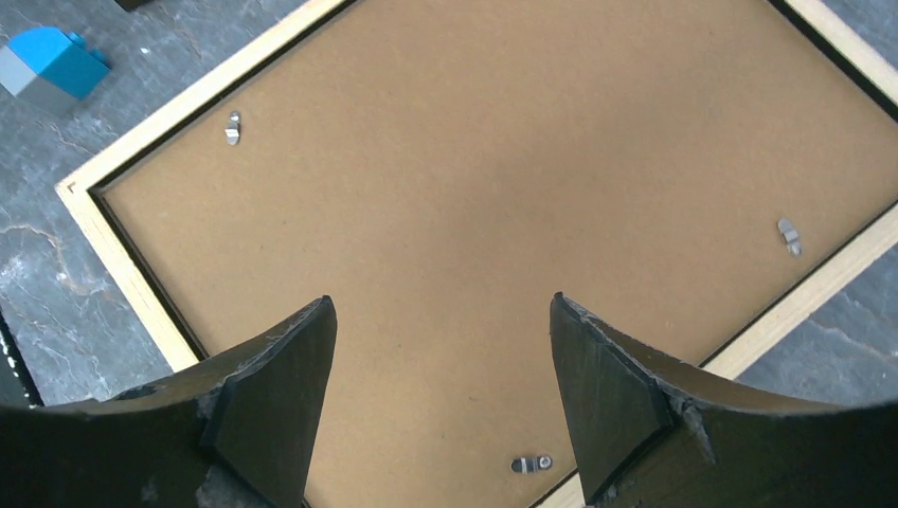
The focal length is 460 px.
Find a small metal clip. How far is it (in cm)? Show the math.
Pixel: (787, 230)
Edge pixels: (783, 218), (799, 255)
Apparent size = √((799 - 783)² + (255 - 218)²) = 40 px
Physical size ≈ 2.3 cm
Depth = focal length · physical size / apparent size = 460 · 2.3 / 40 = 26.4 cm
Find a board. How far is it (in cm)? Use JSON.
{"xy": [481, 142], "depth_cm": 28.1}
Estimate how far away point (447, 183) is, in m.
0.278
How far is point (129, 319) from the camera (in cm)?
28.5
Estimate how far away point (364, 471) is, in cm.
25.4
